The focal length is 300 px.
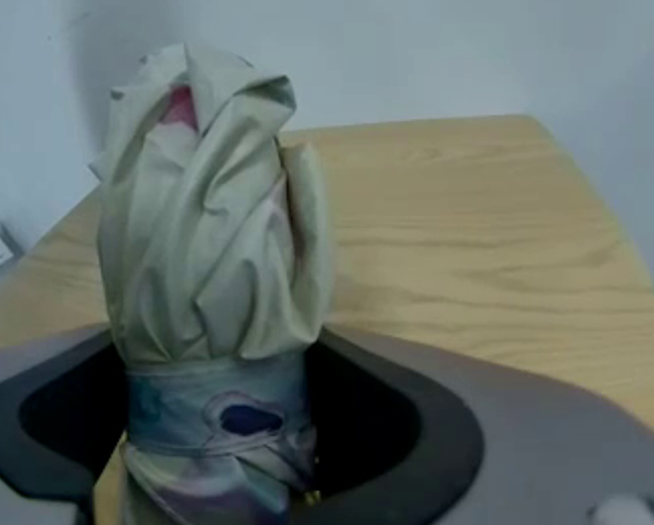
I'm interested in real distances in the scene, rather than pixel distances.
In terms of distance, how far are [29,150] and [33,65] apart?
26.2 cm

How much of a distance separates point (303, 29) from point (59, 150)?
1.965ft

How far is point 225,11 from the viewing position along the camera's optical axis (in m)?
0.279

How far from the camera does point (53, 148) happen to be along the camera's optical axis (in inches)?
18.26

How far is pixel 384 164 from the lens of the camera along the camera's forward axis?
1.021 ft

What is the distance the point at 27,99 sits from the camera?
0.371 meters

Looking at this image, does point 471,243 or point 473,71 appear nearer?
point 471,243

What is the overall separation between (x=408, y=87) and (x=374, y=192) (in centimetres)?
16.9

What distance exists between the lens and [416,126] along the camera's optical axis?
1.181 feet

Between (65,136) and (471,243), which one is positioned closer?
(471,243)

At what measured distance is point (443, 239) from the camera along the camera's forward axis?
237 millimetres

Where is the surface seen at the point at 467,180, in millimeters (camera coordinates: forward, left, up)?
(277, -130, 67)

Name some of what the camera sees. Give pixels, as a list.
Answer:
- folded umbrella (206,241)

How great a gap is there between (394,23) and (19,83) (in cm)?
73.3

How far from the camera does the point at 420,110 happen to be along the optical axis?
0.363 meters

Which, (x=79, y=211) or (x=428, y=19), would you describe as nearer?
(x=428, y=19)

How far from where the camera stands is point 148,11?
0.886 feet

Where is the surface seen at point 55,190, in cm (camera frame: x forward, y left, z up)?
(56.6, 69.2, 15.1)
